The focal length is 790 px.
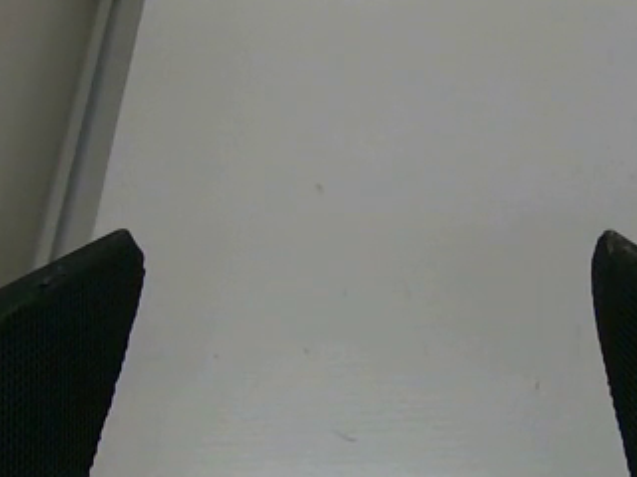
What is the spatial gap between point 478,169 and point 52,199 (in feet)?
1.015

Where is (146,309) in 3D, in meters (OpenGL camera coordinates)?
(-0.108, -0.044, -0.518)

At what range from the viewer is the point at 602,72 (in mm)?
556

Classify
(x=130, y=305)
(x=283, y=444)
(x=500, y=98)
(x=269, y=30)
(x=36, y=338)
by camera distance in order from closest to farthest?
1. (x=36, y=338)
2. (x=130, y=305)
3. (x=283, y=444)
4. (x=500, y=98)
5. (x=269, y=30)

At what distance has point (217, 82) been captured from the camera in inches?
23.53

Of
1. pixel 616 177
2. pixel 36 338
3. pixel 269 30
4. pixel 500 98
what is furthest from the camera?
pixel 269 30

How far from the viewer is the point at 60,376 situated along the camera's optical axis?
4.69 inches

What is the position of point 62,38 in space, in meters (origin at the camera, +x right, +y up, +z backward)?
(-0.211, 0.166, -0.653)

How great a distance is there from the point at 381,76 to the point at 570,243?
19.0cm

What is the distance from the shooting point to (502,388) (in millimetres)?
462

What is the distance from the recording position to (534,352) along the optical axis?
0.469 meters

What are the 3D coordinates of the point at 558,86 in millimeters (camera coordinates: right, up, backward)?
(177, 112, -555)

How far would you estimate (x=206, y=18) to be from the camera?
630 mm

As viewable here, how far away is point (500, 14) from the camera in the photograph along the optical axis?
593 mm

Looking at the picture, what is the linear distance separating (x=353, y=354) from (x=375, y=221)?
9.2 centimetres

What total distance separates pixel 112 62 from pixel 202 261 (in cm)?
20.9

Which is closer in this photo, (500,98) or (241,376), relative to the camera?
(241,376)

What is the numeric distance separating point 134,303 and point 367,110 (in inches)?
17.25

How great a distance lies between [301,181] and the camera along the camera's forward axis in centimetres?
54.6

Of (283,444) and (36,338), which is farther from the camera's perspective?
(283,444)

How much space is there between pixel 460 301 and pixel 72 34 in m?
0.402

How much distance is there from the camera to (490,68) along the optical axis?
57.1 centimetres

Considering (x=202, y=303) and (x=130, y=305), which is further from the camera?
(x=202, y=303)
